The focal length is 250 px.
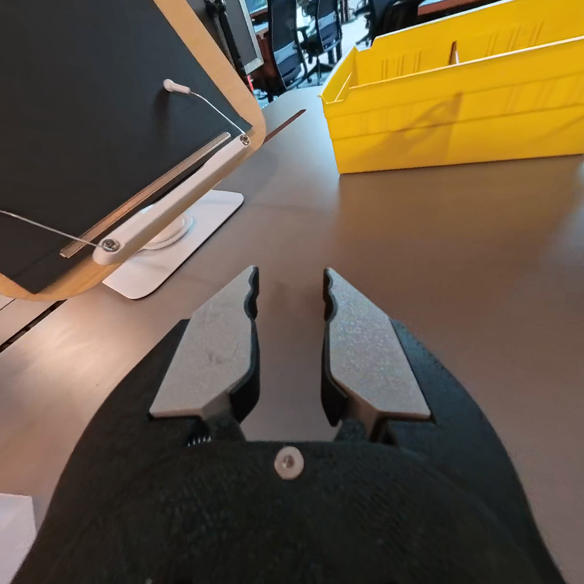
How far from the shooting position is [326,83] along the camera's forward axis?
301 mm

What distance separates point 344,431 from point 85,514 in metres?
0.05

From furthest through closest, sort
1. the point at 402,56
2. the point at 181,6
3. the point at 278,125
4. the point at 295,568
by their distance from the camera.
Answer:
the point at 278,125
the point at 402,56
the point at 181,6
the point at 295,568

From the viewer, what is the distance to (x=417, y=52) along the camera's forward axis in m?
0.37

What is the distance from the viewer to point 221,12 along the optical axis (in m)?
0.63

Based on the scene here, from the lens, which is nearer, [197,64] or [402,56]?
[197,64]

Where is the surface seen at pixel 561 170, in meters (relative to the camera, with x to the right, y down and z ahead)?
(0.278, -0.125, 0.253)

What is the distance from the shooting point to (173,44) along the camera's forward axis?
0.27 metres

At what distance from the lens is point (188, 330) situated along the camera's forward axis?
8.8 centimetres

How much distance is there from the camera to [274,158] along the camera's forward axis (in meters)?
0.46

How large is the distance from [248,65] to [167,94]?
70.9cm

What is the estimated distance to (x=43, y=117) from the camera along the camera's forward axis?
20.3 centimetres

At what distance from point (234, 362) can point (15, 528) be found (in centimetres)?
23.7

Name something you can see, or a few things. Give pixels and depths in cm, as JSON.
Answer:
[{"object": "brown table", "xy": [411, 252], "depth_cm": 23.9}, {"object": "yellow plastic bin", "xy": [458, 104], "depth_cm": 25.1}, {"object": "white stand", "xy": [177, 252], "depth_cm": 34.1}]

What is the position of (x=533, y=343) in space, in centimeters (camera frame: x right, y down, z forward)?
(16.2, 3.5, 16.4)

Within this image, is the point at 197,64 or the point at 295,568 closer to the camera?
the point at 295,568

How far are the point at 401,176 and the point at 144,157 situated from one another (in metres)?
0.30

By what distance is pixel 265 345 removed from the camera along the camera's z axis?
218 mm
